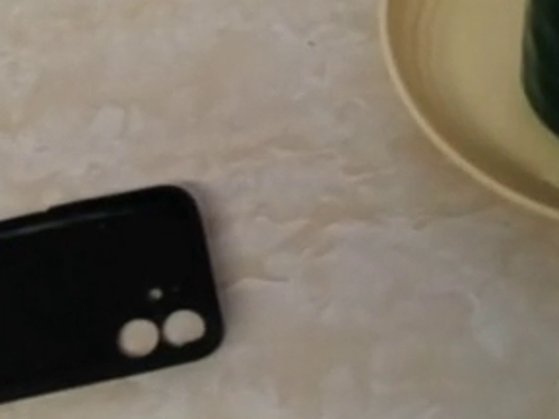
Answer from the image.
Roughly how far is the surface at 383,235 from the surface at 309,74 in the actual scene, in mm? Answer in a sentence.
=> Measured point to point, the surface at 383,235 and the surface at 309,74 are 85 mm apart.
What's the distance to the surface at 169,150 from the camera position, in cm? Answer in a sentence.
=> From where the picture was taken, the surface at 169,150 is about 41.6 cm away.
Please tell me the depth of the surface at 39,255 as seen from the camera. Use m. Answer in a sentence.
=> Looking through the camera, the surface at 39,255 is about 0.392 m away.
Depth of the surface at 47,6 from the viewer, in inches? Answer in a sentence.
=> Relative to the camera, the surface at 47,6 sits at a depth of 18.3 in.
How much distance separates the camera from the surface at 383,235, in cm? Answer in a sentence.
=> The surface at 383,235 sits 38.8 cm from the camera.
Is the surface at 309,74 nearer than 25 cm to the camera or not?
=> no
